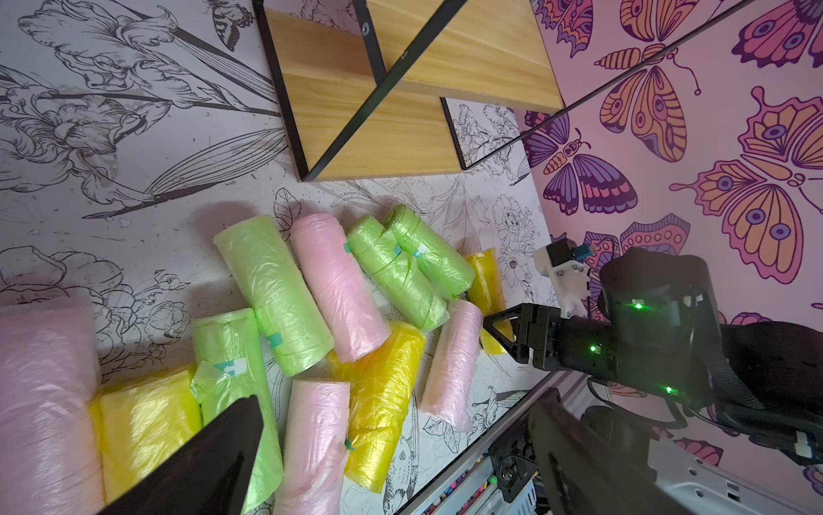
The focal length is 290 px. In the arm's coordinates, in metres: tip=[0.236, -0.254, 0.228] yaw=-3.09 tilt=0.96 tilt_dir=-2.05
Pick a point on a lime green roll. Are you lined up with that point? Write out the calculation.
Lime green roll: pixel (447, 271)
Spot straight below the gripper: (269, 379)
Error right in the picture: about 0.196 m
Error up in the picture: about 0.110 m
Picture right, in the arm's axes = (cos(yaw), sin(yaw)) = (cos(-3.09), sin(-3.09)) = (-0.999, -0.052)
Picture up, in the arm's axes = (-sin(yaw), cos(yaw)) = (0.052, -0.999)
Move = error right * picture right + error up * picture up = 0.196 * (-0.999, -0.052) + 0.110 * (0.052, -0.999) = (-0.190, -0.120) m
Goal = tip + move = (0.236, -0.254) + (-0.190, -0.120) = (0.046, -0.374) m
Length of the move = sqrt((-0.190)^2 + (-0.120)^2) = 0.225 m
Lined up (within 0.02 m)? 0.225 >= 0.02, so no
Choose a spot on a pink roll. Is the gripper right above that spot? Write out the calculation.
Pink roll: pixel (332, 274)
Spot straight below the gripper: (269, 379)
Error right in the picture: about 0.044 m
Error up in the picture: about 0.086 m
Picture right, in the arm's axes = (cos(yaw), sin(yaw)) = (cos(-3.09), sin(-3.09)) = (-0.999, -0.052)
Picture up, in the arm's axes = (-sin(yaw), cos(yaw)) = (0.052, -0.999)
Move = error right * picture right + error up * picture up = 0.044 * (-0.999, -0.052) + 0.086 * (0.052, -0.999) = (-0.039, -0.088) m
Goal = tip + move = (0.236, -0.254) + (-0.039, -0.088) = (0.197, -0.342) m
Length of the move = sqrt((-0.039)^2 + (-0.088)^2) = 0.096 m
Lined up (within 0.02 m)? 0.096 >= 0.02, so no
